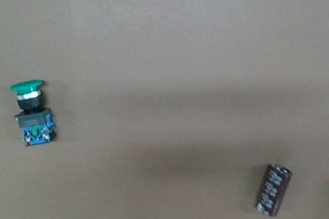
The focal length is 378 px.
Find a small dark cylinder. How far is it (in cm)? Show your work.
Position in the image: (272, 189)
Edge pixels: (264, 214), (281, 166)
Size in the image = sqrt((281 - 264)**2 + (214 - 166)**2) = 51 px
True size ~ 6.6 cm
Depth = focal length * true size / size in the image = 378 * 6.6 / 51 = 48.9 cm
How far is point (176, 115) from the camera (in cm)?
48.7
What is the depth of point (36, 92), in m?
0.46
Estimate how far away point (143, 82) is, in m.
0.48
